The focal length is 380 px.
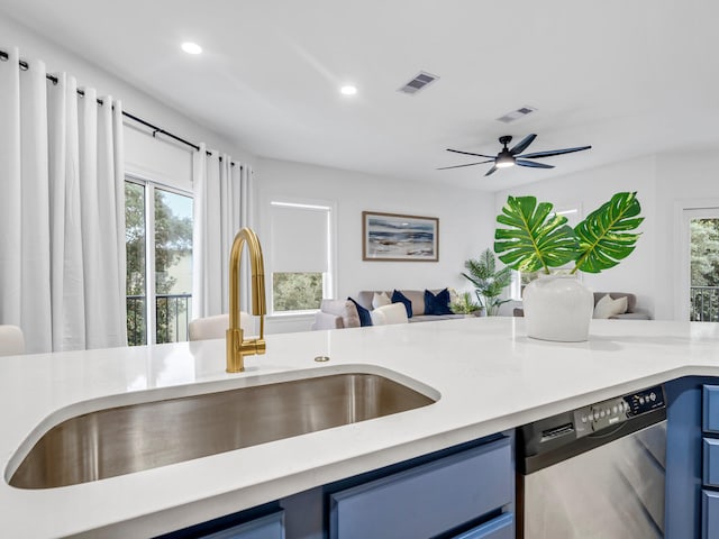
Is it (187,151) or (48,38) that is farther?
(187,151)

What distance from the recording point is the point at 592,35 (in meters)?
2.39

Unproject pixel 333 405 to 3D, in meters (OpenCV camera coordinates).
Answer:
(-0.08, 0.39, 1.08)

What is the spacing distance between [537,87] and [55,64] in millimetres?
3500

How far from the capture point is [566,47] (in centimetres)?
252

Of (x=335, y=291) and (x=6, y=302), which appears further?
(x=335, y=291)

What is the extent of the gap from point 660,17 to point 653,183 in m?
3.23

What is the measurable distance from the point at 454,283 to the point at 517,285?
3.91 feet

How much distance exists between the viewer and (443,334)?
63.2 inches

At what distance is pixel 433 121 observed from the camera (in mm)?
3807

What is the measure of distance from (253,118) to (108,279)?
2024mm

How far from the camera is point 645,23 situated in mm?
2271

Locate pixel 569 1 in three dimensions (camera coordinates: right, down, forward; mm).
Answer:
(1153, -1474, 2080)

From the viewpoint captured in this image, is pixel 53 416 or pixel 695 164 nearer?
pixel 53 416

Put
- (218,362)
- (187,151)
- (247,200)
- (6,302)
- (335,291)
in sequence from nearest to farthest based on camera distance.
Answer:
1. (218,362)
2. (6,302)
3. (187,151)
4. (247,200)
5. (335,291)

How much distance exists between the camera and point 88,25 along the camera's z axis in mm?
2316

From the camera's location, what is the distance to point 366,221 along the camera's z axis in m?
5.81

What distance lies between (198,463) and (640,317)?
5.51 m

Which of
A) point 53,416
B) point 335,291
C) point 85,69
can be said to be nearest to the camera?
point 53,416

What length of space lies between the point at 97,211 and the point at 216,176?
1.54 m

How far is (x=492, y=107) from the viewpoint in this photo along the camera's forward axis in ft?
11.3

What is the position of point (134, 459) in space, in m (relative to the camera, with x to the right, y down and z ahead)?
(-0.50, 0.42, 0.83)

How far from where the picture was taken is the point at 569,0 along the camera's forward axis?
207 cm
